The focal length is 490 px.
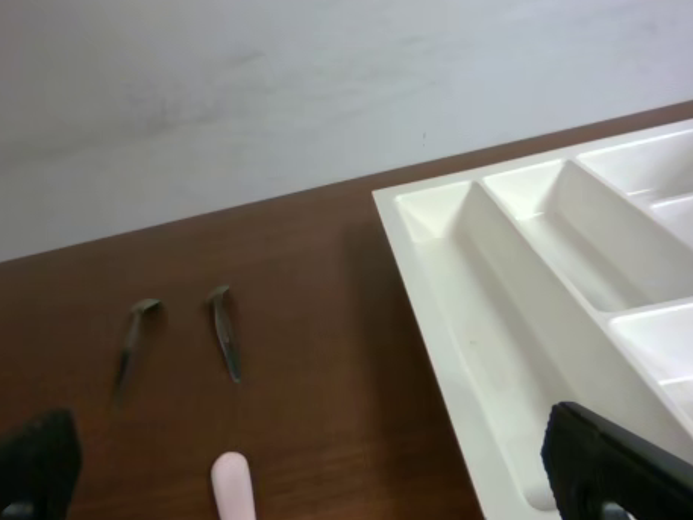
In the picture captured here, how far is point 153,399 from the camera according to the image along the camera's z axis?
1.158 feet

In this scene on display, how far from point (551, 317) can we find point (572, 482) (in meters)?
0.246

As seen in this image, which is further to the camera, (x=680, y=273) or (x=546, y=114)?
(x=546, y=114)

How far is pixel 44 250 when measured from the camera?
2.027 feet

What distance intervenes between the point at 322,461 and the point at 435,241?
237 millimetres

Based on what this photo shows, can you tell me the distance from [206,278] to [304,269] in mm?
102

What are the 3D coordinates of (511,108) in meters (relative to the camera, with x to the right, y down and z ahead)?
(0.197, -0.182, 0.601)

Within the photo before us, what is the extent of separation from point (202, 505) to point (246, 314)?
0.568 ft

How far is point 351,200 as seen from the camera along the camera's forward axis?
0.569 m

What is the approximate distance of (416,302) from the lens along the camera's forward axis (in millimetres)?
305

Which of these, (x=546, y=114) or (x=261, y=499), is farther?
(x=546, y=114)

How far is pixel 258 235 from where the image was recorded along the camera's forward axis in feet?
1.770

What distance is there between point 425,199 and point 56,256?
0.470 meters

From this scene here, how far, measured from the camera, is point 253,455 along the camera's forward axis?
0.298 metres

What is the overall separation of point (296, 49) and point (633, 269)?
1.293 feet

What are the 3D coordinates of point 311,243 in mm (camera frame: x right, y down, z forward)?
(-36, -17, 504)

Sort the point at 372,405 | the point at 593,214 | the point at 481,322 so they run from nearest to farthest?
1. the point at 372,405
2. the point at 481,322
3. the point at 593,214

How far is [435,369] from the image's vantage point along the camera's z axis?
0.834 ft

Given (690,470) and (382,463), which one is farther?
(382,463)

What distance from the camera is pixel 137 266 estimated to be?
53.7 cm

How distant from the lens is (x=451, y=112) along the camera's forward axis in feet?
1.951

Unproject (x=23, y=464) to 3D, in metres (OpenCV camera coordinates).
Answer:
(-0.051, 0.033, 0.075)

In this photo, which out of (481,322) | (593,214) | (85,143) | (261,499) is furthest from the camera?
(85,143)
